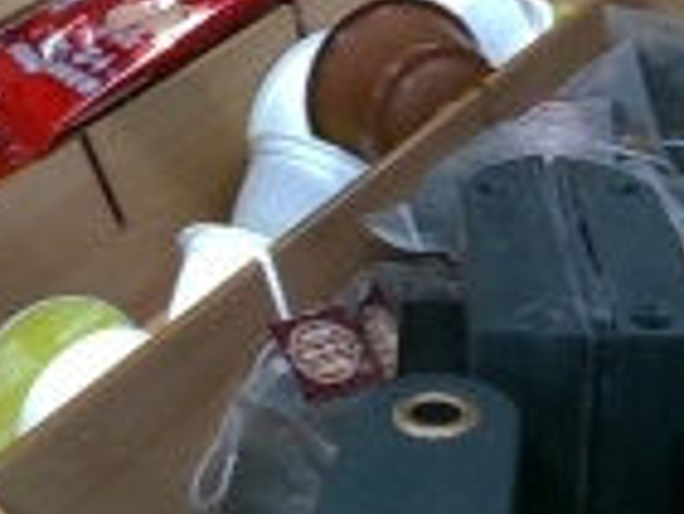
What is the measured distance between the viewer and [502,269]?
0.296 feet

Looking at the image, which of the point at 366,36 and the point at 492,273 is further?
the point at 366,36

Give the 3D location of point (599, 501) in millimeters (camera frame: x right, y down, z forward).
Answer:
(20, 19, 80)

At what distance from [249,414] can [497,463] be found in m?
0.153

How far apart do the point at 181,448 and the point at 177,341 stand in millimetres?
27

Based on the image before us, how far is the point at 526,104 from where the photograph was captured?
0.258m

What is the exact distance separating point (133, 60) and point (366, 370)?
4.08 inches

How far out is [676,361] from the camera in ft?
0.258

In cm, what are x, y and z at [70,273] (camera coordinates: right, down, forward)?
(-6.8, 0.4, 27.7)

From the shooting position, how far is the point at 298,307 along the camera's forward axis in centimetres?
23.2

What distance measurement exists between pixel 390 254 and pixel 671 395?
165 mm

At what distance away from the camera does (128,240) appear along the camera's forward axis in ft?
0.936

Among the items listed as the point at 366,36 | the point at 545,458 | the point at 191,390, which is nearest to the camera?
the point at 545,458

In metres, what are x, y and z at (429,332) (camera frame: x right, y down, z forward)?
(0.008, 0.007, 0.094)

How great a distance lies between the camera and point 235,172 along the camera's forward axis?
30.0 centimetres

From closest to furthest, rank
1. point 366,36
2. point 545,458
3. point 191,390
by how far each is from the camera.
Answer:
point 545,458 < point 191,390 < point 366,36

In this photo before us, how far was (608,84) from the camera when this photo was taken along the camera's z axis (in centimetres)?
24.4

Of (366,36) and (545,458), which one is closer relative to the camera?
(545,458)

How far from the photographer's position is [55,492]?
20.7 centimetres

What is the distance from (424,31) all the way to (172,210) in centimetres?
8.4

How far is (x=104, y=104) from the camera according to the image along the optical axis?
266mm

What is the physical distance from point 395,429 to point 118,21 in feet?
0.789

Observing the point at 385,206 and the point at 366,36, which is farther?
the point at 366,36
